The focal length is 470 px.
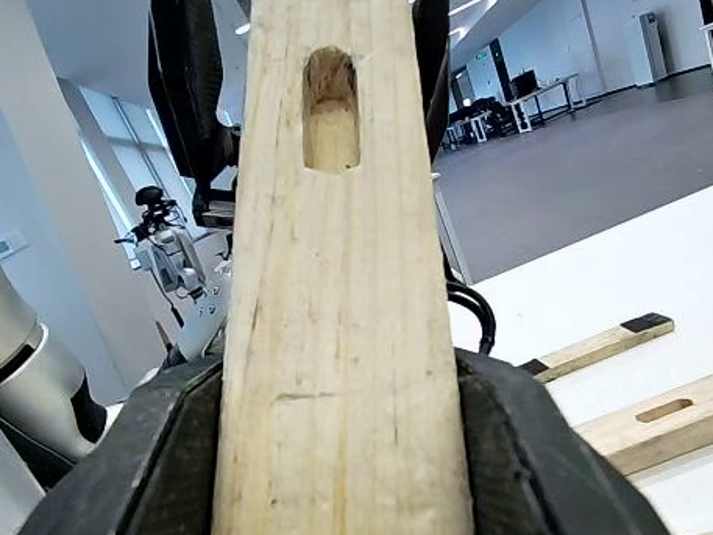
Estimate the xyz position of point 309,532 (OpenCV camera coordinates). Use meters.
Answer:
(-0.007, 0.038, 0.064)

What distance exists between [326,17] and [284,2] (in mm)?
11

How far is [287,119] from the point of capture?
0.102 metres

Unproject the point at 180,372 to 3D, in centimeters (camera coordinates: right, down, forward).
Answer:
(-3.0, 1.8, 7.9)

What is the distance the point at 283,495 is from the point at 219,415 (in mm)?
17

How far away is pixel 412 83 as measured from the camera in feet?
0.349

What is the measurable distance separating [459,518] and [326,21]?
0.348 feet

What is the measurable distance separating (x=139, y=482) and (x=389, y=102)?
3.34 inches

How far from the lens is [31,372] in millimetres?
273

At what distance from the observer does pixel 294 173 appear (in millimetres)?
97

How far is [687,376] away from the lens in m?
0.327

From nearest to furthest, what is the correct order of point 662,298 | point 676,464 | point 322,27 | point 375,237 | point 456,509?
point 456,509 < point 375,237 < point 322,27 < point 676,464 < point 662,298

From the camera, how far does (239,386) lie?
75mm

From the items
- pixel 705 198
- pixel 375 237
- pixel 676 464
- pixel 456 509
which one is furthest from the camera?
pixel 705 198

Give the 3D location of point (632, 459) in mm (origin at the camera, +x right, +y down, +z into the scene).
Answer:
(158, 110, 263)

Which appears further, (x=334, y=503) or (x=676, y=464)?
(x=676, y=464)

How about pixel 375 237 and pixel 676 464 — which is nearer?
pixel 375 237

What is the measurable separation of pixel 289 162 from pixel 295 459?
0.190 ft

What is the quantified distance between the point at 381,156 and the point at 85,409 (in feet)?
0.985

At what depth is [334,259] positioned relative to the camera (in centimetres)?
8.8

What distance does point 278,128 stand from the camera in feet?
0.332

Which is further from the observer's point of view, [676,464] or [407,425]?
[676,464]

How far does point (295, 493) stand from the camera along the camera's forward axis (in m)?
0.066
